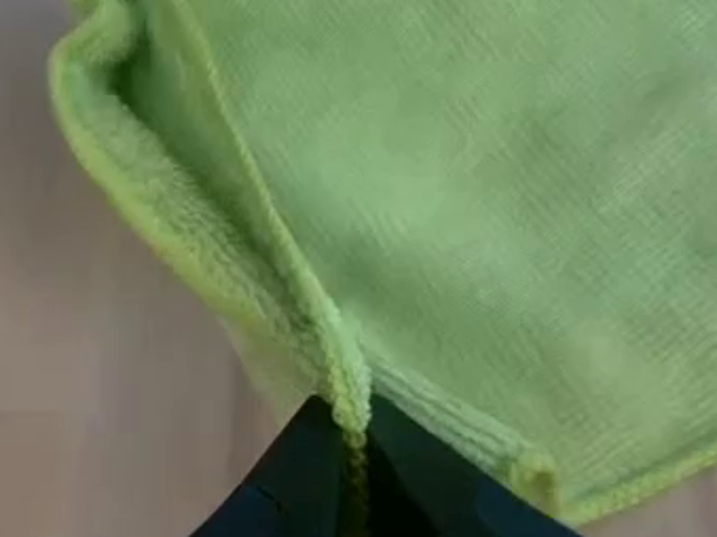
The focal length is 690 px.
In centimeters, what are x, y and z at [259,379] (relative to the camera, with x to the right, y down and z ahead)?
(-1.9, 2.1, 13.0)

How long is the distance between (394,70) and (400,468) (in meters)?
0.087

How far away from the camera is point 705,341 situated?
11.7 centimetres

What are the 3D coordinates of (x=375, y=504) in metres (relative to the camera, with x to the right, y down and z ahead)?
(0.002, 0.030, 0.085)

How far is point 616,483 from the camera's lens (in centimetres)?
11.1

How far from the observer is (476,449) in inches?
4.23

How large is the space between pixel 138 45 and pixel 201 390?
75 millimetres

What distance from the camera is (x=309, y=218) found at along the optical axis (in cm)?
13.0

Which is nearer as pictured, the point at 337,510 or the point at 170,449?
the point at 337,510

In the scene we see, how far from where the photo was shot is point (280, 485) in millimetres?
72

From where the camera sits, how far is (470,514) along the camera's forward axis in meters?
0.068

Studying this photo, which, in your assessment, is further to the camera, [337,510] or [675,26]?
[675,26]

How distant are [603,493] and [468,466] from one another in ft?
0.138

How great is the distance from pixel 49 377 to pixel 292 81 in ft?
0.268

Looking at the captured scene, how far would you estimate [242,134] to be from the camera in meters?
0.138

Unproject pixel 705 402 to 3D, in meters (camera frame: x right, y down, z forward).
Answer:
(0.054, 0.021, 0.114)

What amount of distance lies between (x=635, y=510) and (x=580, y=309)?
0.109 feet

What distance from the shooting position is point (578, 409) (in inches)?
4.53

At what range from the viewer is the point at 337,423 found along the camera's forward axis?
0.306 ft

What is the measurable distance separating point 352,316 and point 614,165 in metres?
0.054

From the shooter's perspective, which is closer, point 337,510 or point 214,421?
point 337,510
